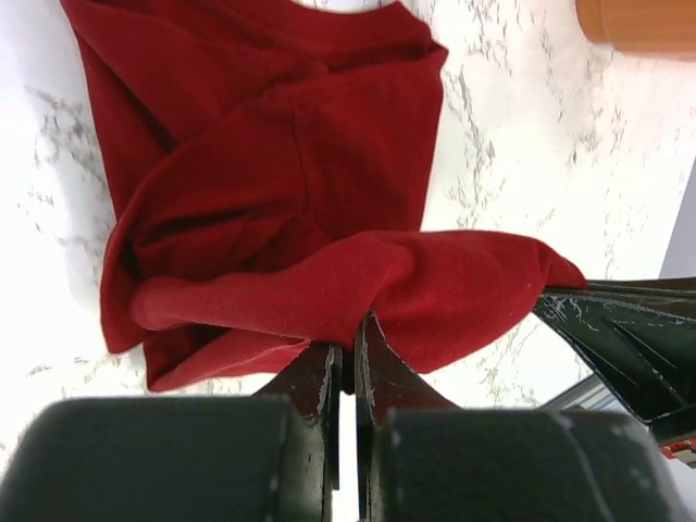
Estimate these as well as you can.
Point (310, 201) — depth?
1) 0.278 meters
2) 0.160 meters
1) 0.278 meters
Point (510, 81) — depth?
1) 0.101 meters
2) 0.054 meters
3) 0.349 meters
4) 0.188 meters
3) 0.349 meters
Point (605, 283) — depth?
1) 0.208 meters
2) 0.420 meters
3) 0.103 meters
1) 0.208 meters
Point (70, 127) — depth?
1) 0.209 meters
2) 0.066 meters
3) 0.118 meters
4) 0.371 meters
1) 0.209 meters
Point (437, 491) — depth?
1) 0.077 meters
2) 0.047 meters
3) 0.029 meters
3) 0.029 meters
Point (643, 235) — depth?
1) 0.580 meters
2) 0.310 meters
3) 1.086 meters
1) 0.580 meters
